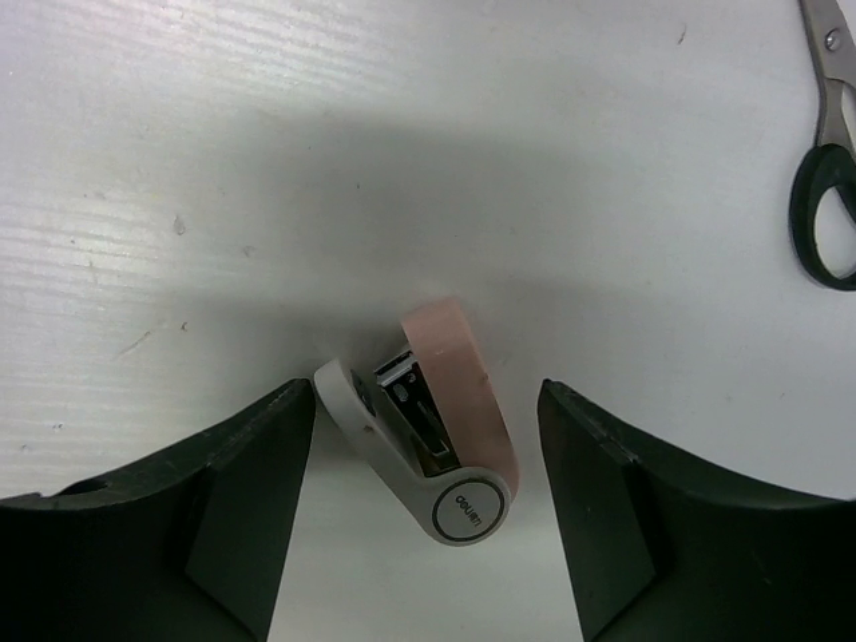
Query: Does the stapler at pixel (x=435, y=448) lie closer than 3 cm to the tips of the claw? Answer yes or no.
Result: yes
